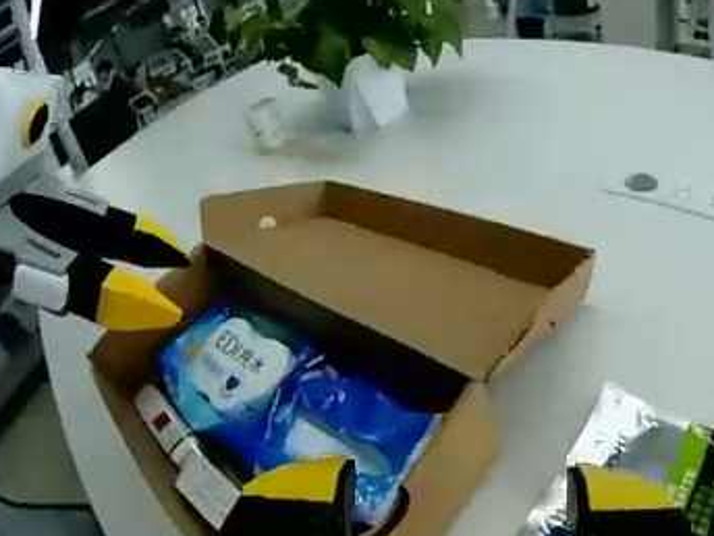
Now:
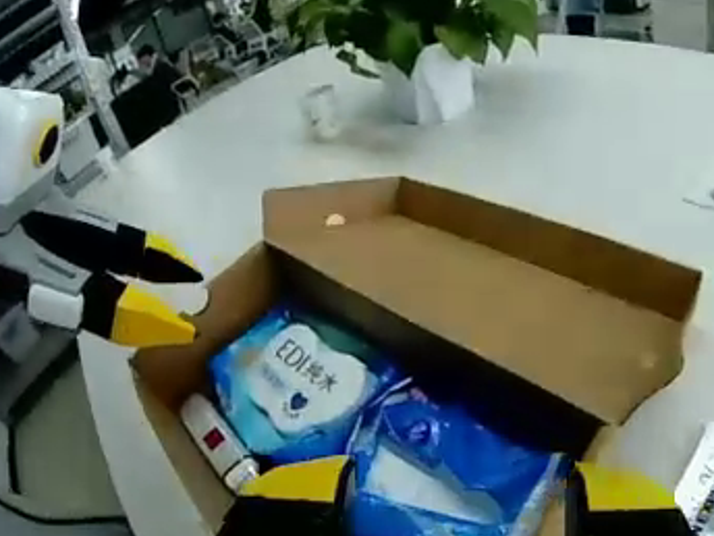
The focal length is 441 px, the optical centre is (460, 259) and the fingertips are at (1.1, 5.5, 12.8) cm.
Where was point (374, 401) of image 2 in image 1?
[292, 377]
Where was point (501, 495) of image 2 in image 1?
[388, 450]
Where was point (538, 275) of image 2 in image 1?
[447, 263]
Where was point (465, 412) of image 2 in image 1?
[366, 382]
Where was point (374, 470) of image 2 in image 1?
[291, 436]
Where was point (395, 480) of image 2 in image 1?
[306, 444]
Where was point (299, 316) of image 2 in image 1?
[237, 311]
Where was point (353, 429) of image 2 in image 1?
[274, 402]
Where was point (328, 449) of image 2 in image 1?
[256, 425]
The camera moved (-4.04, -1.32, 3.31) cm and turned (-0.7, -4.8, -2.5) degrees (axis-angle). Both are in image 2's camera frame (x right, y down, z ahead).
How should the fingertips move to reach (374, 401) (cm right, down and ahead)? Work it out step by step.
Same point in image 1: (292, 377)
Lens distortion: too large to triangulate
Estimated depth: about 24.8 cm
Right of the camera: about -5.1 cm
Down from the camera: about 8.4 cm
From the fingertips = (right, down, depth) - fingertips = (-5.1, 8.4, 24.8) - (1.1, 5.5, 12.8) = (-6.2, 2.9, 12.0) cm
Between the fingers? no
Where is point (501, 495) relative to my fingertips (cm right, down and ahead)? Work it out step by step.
Same point in image 1: (388, 450)
Lens distortion: too large to triangulate
Estimated depth: about 17.9 cm
Right of the camera: about 1.9 cm
Down from the camera: about 10.7 cm
From the fingertips = (right, down, depth) - fingertips = (1.9, 10.7, 17.9) - (1.1, 5.5, 12.8) = (0.8, 5.2, 5.1) cm
Between the fingers? no
